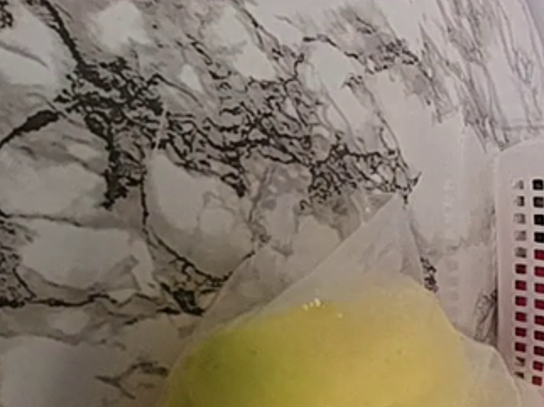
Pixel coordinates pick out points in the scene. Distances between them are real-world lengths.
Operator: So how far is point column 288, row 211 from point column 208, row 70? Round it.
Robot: 5 centimetres
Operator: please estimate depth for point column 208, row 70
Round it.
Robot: 14 centimetres
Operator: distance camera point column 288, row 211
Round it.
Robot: 16 centimetres
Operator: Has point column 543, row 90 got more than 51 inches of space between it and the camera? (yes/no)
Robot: No
